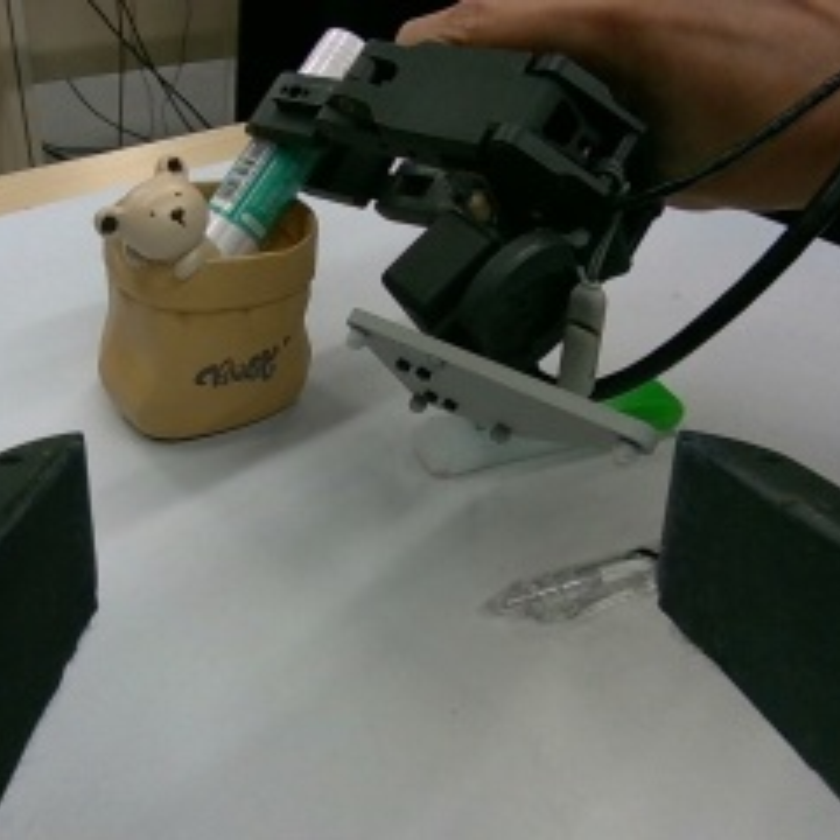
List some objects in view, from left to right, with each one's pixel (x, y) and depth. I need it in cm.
1. brown bear pen holder: [197, 341], 26.6 cm
2. clear plastic object: [596, 586], 25.4 cm

